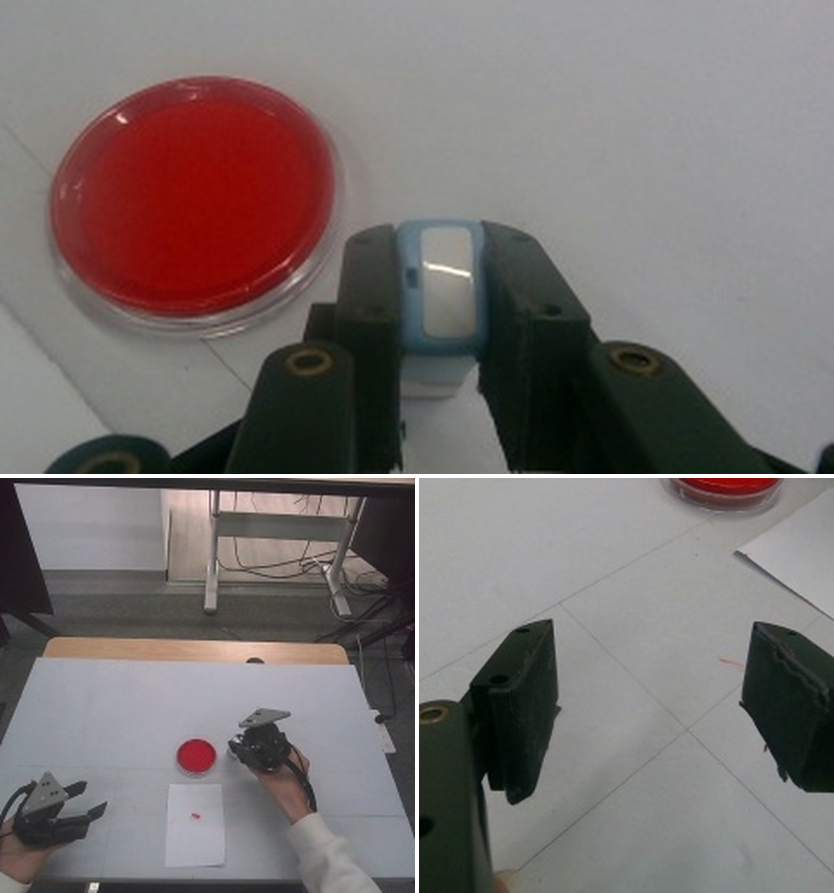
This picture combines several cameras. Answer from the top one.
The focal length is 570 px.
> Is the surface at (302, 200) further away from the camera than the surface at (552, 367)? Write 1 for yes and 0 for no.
1
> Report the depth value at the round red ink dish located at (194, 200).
About 15.1 cm.
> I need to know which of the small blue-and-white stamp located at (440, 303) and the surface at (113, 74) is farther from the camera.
The surface at (113, 74).
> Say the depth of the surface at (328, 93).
About 18.8 cm.
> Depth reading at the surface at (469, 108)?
About 19.0 cm.
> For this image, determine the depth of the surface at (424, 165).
About 17.7 cm.
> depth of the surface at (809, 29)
About 22.2 cm.
